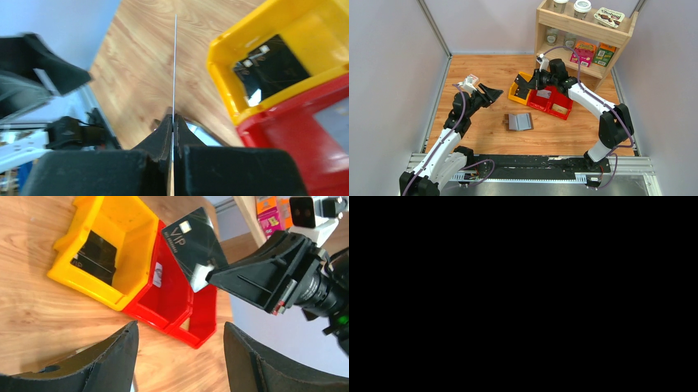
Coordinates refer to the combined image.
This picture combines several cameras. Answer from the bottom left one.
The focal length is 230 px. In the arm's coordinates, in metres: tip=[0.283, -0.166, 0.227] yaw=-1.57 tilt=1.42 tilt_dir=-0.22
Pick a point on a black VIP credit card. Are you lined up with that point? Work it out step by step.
Black VIP credit card: at (195, 239)
Going straight down, the gripper lands at: (29, 354)
Gap right in the image ≈ 0.055 m
Gap up in the image ≈ 0.115 m
Image right, in the arm's axes = (cos(yaw), sin(yaw)) = (cos(-1.57), sin(-1.57)) = (0.001, -1.000)
Image up, in the arm's axes = (-sin(yaw), cos(yaw)) = (1.000, 0.001)
Move = gap right × image right + gap up × image up = 0.055 × (0.001, -1.000) + 0.115 × (1.000, 0.001) = (0.115, -0.055) m
New position = tip + move = (0.283, -0.166) + (0.115, -0.055) = (0.398, -0.221) m
Distance to move = √(0.115² + (-0.055)²) = 0.127 m
Lined up (within 0.02 m)? 0.127 ≥ 0.02, so no
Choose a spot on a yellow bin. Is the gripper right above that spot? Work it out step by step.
Yellow bin: at (129, 229)
Going straight down, the gripper lands at: (29, 354)
Gap right in the image ≈ 0.105 m
Gap up in the image ≈ 0.251 m
Image right, in the arm's axes = (cos(yaw), sin(yaw)) = (cos(-1.57), sin(-1.57)) = (0.001, -1.000)
Image up, in the arm's axes = (-sin(yaw), cos(yaw)) = (1.000, 0.001)
Move = gap right × image right + gap up × image up = 0.105 × (0.001, -1.000) + 0.251 × (1.000, 0.001) = (0.251, -0.105) m
New position = tip + move = (0.283, -0.166) + (0.251, -0.105) = (0.534, -0.271) m
Distance to move = √(0.251² + (-0.105)²) = 0.272 m
Lined up (within 0.02 m)? 0.272 ≥ 0.02, so no
